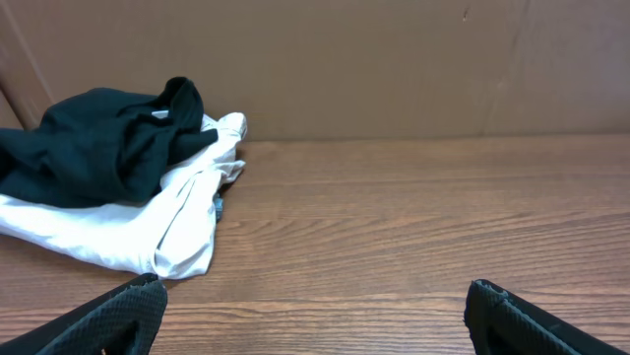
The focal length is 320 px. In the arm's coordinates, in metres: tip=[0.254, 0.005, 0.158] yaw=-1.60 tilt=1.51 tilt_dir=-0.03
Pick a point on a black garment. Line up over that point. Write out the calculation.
Black garment: at (89, 162)
Spot straight below the gripper: below the image
Offset right in the image ≈ -0.218 m
Offset up in the image ≈ 0.206 m
Image right, in the arm's axes = (cos(yaw), sin(yaw)) = (cos(-1.60), sin(-1.60)) = (-0.029, -1.000)
Image up, in the arm's axes = (-sin(yaw), cos(yaw)) = (1.000, -0.029)
Move = offset right × image right + offset up × image up = -0.218 × (-0.029, -1.000) + 0.206 × (1.000, -0.029) = (0.212, 0.212) m
Target = tip + move = (0.254, 0.005) + (0.212, 0.212) = (0.466, 0.217) m
Length of the move = √(0.212² + 0.212²) = 0.300 m
Lined up before the move (within 0.02 m)? 0.300 ≥ 0.02, so no
